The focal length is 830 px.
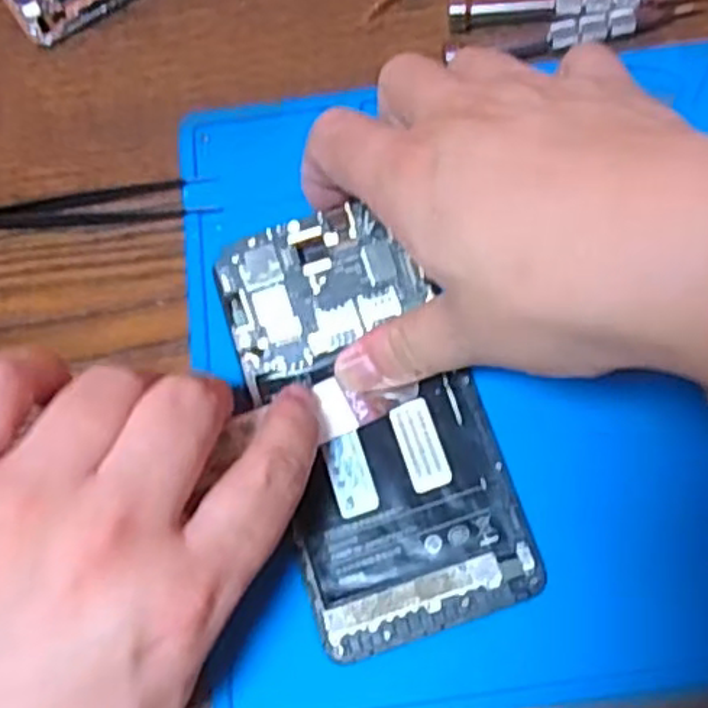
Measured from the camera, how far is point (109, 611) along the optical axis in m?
0.20

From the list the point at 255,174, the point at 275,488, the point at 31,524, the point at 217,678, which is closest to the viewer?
the point at 31,524

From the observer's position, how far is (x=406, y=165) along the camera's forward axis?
23.9 centimetres

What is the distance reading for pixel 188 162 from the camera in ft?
1.07

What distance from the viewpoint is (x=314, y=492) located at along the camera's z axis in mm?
272

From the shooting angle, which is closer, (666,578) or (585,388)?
(666,578)

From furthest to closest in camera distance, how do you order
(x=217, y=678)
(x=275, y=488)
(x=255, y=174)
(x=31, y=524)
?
1. (x=255, y=174)
2. (x=217, y=678)
3. (x=275, y=488)
4. (x=31, y=524)

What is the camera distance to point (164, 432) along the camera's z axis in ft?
0.74

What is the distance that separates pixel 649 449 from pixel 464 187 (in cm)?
11.1

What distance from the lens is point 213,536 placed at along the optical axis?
219 millimetres

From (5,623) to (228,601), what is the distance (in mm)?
51

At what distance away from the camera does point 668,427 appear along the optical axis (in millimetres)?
264

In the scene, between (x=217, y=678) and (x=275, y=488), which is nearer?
(x=275, y=488)

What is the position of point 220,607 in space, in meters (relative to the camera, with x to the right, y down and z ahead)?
(-0.034, 0.066, 0.216)

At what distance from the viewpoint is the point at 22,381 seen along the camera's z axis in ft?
0.75

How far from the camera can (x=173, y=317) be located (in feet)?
1.01

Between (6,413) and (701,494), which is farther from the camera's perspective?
(701,494)

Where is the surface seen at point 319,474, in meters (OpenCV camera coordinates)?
(-0.011, 0.041, 0.276)

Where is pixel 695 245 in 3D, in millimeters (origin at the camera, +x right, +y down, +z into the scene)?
(74, -23, 174)

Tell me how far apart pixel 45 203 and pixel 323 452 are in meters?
0.15

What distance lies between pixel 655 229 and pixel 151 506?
0.459ft

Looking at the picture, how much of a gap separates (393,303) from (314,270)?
0.03 meters
